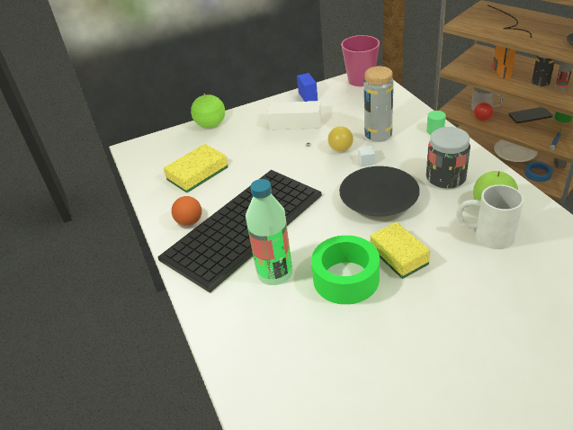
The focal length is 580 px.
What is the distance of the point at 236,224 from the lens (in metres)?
1.058

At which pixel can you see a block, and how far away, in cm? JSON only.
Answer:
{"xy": [307, 87], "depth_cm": 136.3}

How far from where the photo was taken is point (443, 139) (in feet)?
3.462

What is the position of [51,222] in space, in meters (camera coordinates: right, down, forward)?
(-0.978, 0.032, 2.457)

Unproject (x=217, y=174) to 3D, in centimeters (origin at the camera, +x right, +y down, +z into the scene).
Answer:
(-14.3, -8.5, 120.6)

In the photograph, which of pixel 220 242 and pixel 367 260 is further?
pixel 220 242

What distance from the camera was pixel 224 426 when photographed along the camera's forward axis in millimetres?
778

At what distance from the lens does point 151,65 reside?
63.11 inches

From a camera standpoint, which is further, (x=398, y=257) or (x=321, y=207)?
(x=321, y=207)

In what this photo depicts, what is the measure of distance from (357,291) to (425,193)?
11.73 inches

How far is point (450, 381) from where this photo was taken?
791mm

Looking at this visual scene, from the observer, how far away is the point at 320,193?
1.112 meters

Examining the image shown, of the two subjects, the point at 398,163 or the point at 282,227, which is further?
the point at 398,163

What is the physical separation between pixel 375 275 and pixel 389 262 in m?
0.061

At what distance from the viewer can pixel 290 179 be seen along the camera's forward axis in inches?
45.17

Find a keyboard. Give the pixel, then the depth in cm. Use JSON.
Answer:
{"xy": [229, 234], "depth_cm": 103.9}

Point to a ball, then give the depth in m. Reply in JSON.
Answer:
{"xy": [340, 138], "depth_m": 1.187}

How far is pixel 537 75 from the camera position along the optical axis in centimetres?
212.4

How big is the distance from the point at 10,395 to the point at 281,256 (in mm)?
1338

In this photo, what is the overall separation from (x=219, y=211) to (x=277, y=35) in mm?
814

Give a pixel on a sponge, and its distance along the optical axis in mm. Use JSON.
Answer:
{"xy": [195, 167], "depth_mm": 1178}
